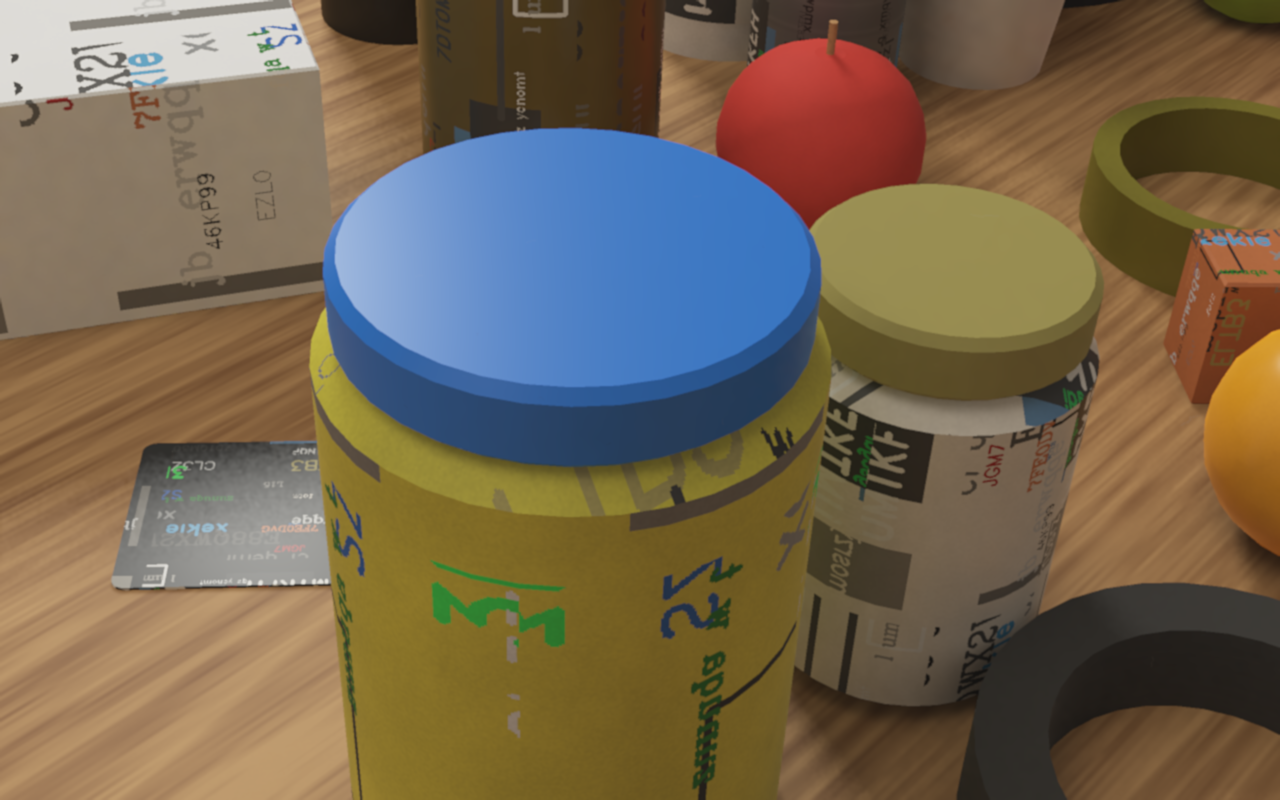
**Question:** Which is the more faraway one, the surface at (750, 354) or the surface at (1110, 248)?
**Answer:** the surface at (1110, 248)

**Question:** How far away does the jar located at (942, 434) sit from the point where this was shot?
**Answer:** 13.2 inches

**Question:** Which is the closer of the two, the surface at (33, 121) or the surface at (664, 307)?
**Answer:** the surface at (664, 307)

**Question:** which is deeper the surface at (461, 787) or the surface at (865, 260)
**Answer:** the surface at (865, 260)

